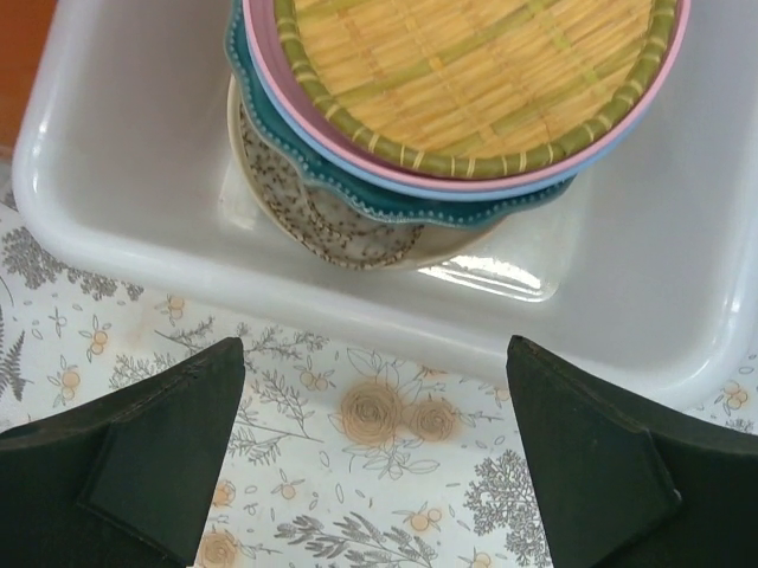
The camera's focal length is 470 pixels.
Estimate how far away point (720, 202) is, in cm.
18.8
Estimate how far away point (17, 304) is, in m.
0.330
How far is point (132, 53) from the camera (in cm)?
22.5
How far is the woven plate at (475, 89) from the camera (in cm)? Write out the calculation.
Physical span ≈ 14.2 cm
Edge pixels: (303, 89), (646, 89)
Span in the image = 646 − 303 = 343 px
Distance = focal length × physical span / span in the image = 470 × 14.2 / 343 = 19.5 cm
